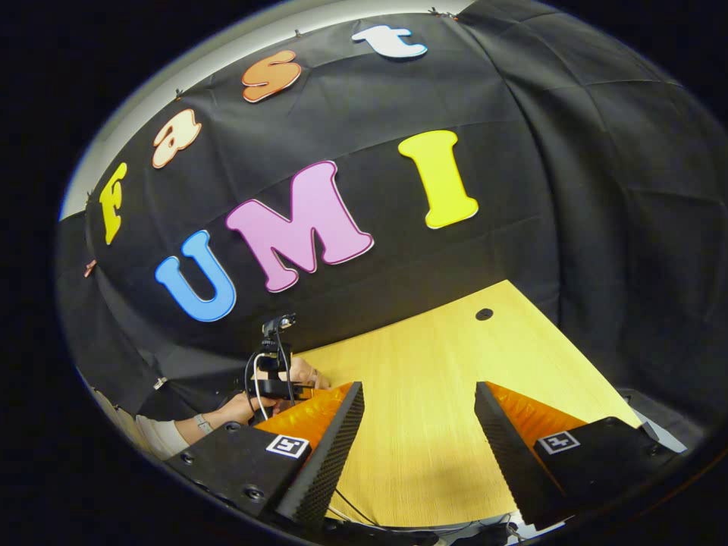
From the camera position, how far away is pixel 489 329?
586 mm

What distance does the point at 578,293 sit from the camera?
2.090 ft

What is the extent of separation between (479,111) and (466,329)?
74.2 cm

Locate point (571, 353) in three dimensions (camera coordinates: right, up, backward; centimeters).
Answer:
(45.1, -20.6, -36.4)

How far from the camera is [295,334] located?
0.841m

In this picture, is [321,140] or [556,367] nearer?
[556,367]

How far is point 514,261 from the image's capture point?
2.262 feet

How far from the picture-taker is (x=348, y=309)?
30.62 inches

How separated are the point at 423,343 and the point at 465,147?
25.88 inches

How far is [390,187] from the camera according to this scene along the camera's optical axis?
1.975 ft

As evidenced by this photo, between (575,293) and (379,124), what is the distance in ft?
3.082

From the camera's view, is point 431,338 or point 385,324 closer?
point 431,338

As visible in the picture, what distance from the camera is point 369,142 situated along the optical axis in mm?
553

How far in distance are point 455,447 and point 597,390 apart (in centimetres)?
31.6

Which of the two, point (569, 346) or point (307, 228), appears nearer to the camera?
point (569, 346)

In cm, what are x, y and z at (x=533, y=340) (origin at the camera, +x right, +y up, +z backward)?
(41.0, -19.2, -46.8)

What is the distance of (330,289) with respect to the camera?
0.728 m

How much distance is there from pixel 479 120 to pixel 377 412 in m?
0.943

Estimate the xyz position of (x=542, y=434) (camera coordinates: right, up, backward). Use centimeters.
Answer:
(7.2, -8.0, -6.0)

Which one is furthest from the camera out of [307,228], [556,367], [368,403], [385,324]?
[385,324]

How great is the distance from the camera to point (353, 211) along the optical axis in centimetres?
62.8

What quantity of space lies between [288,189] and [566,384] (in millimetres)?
843

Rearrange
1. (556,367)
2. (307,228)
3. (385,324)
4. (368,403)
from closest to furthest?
(556,367), (368,403), (307,228), (385,324)
